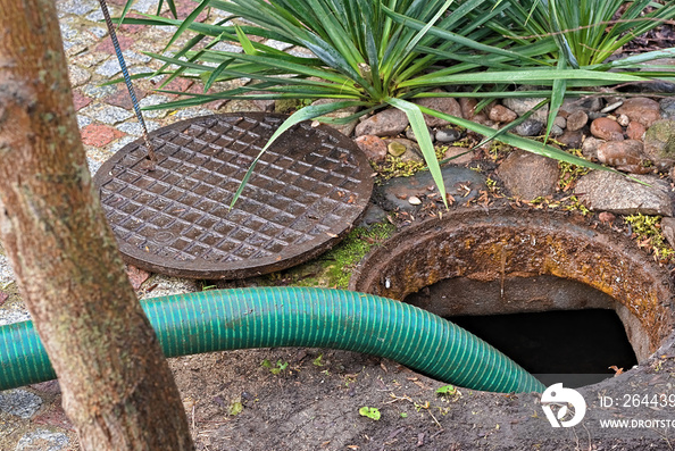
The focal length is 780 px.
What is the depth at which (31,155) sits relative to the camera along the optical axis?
4.36ft

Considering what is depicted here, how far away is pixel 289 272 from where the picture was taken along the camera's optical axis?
3078mm

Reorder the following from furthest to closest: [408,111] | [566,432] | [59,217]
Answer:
[408,111] → [566,432] → [59,217]

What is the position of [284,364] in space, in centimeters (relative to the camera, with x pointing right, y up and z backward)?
(-19, -49, -276)

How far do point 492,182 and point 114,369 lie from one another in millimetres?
2243

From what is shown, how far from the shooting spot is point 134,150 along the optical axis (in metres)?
3.58

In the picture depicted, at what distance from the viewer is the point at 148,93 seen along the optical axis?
4108mm

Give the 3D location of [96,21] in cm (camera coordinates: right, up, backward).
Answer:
(-145, 123, -474)

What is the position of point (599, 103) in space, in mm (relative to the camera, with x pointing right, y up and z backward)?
(1170, 543, -3510)

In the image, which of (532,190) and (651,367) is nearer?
(651,367)

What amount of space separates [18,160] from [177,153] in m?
2.24

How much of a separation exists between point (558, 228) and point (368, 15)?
118 centimetres

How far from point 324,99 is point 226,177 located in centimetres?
70

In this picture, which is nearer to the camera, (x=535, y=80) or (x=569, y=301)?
(x=535, y=80)

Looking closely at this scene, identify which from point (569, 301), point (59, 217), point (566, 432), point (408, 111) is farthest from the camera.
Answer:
point (569, 301)

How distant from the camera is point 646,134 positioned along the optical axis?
10.9 ft

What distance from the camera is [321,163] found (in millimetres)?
3447

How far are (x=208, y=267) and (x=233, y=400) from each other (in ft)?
1.76

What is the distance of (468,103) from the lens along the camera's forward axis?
144 inches

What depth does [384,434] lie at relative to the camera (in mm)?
2459

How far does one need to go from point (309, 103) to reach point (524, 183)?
1134 millimetres

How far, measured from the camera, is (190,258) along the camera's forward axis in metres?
2.98

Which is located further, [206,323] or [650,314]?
[650,314]
